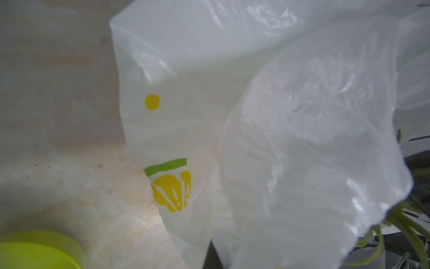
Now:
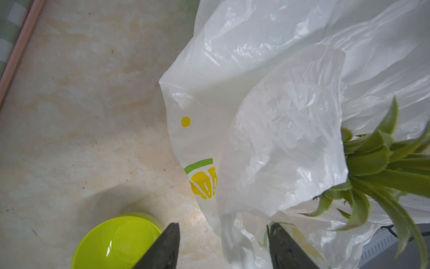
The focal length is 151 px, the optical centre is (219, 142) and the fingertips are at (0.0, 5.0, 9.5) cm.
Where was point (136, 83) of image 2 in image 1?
[66, 27]
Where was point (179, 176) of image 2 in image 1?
[124, 177]
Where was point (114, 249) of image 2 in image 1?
out of view
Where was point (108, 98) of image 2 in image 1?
[4, 34]
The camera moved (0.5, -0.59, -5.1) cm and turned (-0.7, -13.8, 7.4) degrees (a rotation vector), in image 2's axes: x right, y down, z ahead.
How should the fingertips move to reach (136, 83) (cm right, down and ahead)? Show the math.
Match in image 1: (66, 27)
Lens distortion: small
Corrected for the turn = (66, 27) rotated by (0.7, 13.8, -7.4) degrees = (115, 61)
Parallax in y = 61 - 83 = -22 px
Pixels from centre = 61 - 142 = -81 px
Depth = (focal length · move down - pixels from centre · move ahead) / parallax = (151 · (-0.59) - (-81) · (-5.1)) / (-22) = (-89.09 - 413.1) / (-22) = -502.19 / (-22) = 22.8 cm
Right of the camera ≈ -12.7 cm
Down from the camera ≈ -8.3 cm
From the fingertips = (right, down, depth) - fingertips = (-12.7, -8.3, 22.8) - (0.0, 5.0, 9.5) = (-12.7, -13.3, 13.3) cm
Would closing now pinch that exact spot? no
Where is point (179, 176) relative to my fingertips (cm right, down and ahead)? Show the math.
Match in image 1: (124, 177)
Lens distortion: small
Corrected for the turn = (124, 177) rotated by (0.7, 13.8, -7.4) degrees = (173, 180)
Parallax in x = 173 - 179 = -6 px, too small to triangulate
Estimated depth ≈ 25.0 cm
Right of the camera ≈ -6.7 cm
Down from the camera ≈ 5.3 cm
From the fingertips = (right, down, depth) - fingertips = (-6.7, 5.3, 25.0) - (0.0, 5.0, 9.5) = (-6.7, 0.3, 15.5) cm
Would closing now pinch that exact spot? no
